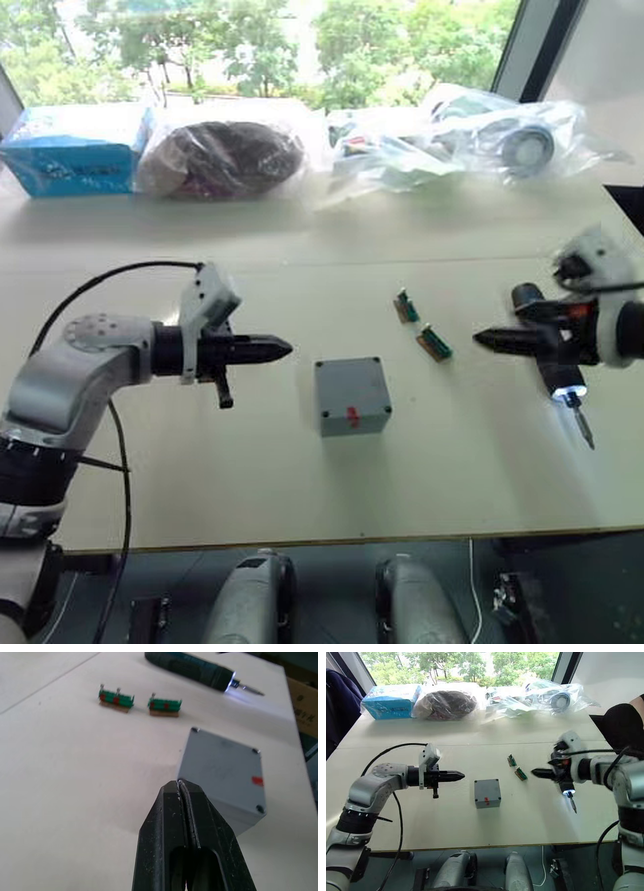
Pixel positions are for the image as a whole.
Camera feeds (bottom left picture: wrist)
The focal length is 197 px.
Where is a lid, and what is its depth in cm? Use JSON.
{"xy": [220, 769], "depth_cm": 16.6}
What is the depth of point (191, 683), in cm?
36.9
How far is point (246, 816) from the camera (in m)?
0.151
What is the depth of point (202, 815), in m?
0.066
